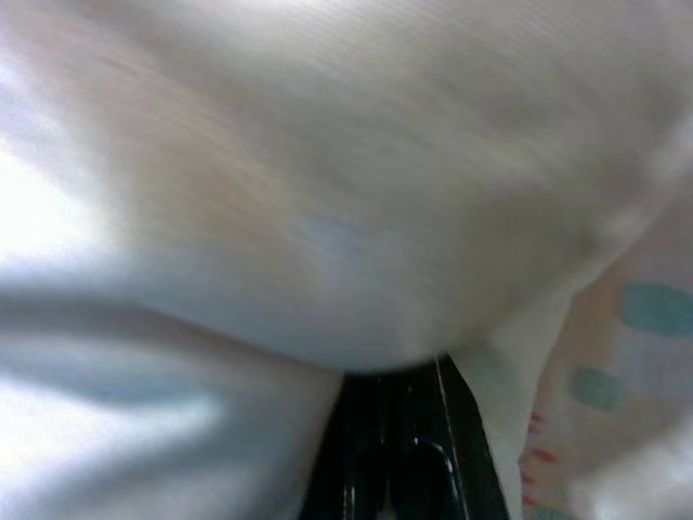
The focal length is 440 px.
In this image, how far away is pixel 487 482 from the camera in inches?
2.60

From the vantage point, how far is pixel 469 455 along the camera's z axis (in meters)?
0.066

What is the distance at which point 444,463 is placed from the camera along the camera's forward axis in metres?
0.069
